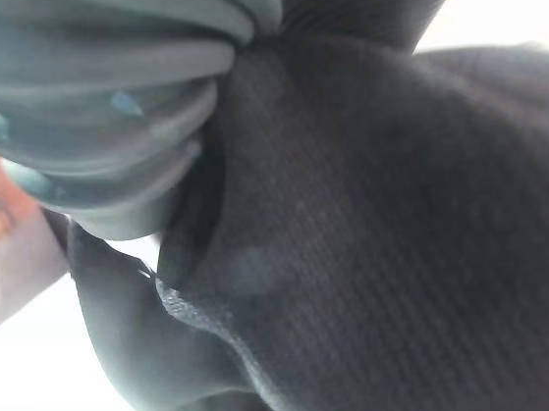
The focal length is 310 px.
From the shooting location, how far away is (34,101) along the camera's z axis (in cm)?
6.0

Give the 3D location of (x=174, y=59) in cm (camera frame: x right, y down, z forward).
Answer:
(-2.0, -2.9, 6.3)

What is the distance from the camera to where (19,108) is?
2.41 inches

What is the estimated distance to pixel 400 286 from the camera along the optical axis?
0.214 feet

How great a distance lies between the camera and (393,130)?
2.72 inches

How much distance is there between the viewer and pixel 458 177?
0.204ft

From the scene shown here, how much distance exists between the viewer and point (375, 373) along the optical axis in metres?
0.065

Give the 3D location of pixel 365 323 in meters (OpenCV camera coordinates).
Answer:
(0.020, 0.025, 0.067)

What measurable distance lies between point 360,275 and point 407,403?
0.026 metres

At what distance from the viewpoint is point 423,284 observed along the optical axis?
0.208 feet

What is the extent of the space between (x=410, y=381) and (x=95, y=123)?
0.273 feet

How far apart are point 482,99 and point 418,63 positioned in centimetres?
1.6

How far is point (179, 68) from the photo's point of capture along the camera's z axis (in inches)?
2.53

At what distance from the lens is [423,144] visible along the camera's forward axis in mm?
66

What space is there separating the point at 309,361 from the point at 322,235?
0.094 feet

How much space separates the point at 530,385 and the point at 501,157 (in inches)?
1.58

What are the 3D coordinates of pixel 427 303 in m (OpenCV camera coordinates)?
(0.031, 0.020, 0.063)
